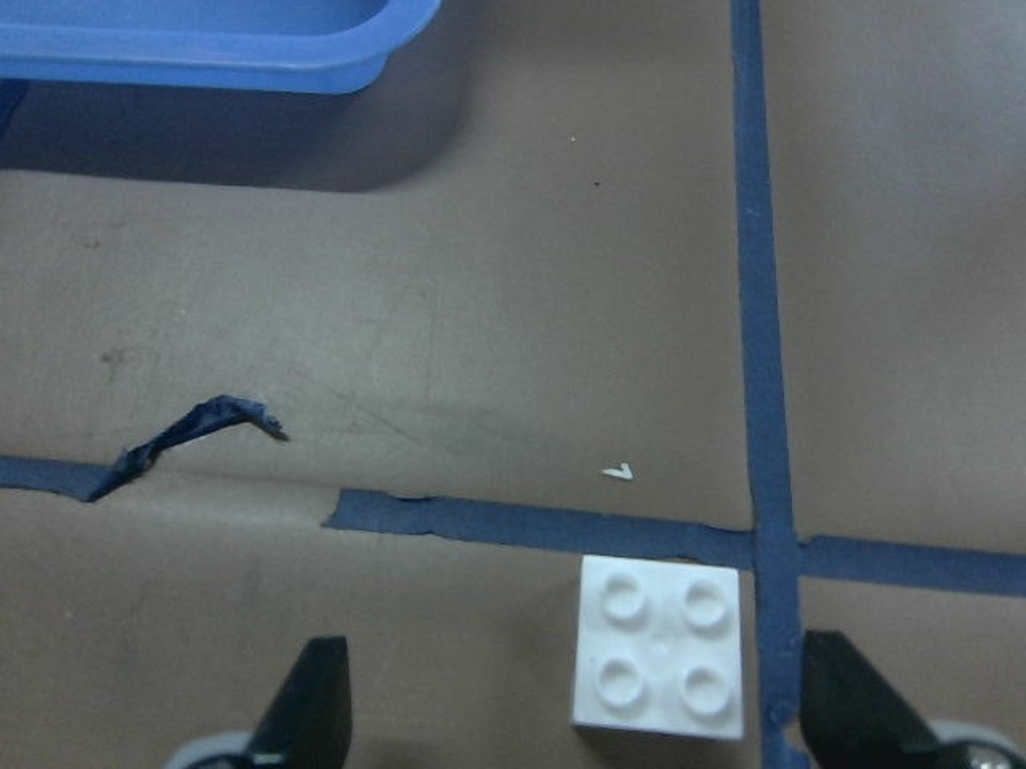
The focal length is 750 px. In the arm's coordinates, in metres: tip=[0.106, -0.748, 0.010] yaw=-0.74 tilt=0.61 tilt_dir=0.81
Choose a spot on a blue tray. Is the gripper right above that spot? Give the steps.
Blue tray: pixel (194, 63)
Going straight down, the gripper lands at: (571, 652)
Offset right in the picture ≈ -0.098 m
Offset up in the picture ≈ 0.149 m
Picture right, in the arm's axes = (cos(yaw), sin(yaw)) = (cos(-0.74), sin(-0.74)) = (0.738, -0.674)
Picture up, in the arm's axes = (-sin(yaw), cos(yaw)) = (0.674, 0.738)
Move = offset right · picture right + offset up · picture up = -0.098 · (0.738, -0.674) + 0.149 · (0.674, 0.738) = (0.028, 0.176) m
New position = tip + move = (0.106, -0.748) + (0.028, 0.176) = (0.134, -0.572) m
Distance to move = √(0.028² + 0.176²) = 0.178 m
Lined up (within 0.02 m)? 0.178 ≥ 0.02, so no
